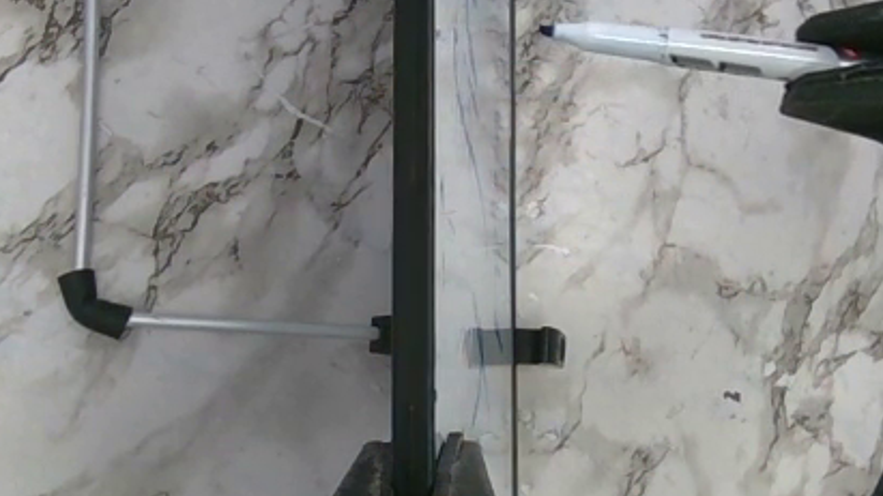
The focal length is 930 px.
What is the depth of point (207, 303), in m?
0.306
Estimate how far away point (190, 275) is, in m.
0.304
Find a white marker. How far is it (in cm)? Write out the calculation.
Location: (727, 54)
Endpoints: (540, 29), (840, 68)
Size in the image = √((840 - 540)² + (68 - 29)²) = 303 px
Real size ≈ 7.7 cm
Distance = focal length · real size / size in the image = 930 · 7.7 / 303 = 23.6 cm
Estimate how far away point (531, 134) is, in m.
0.372
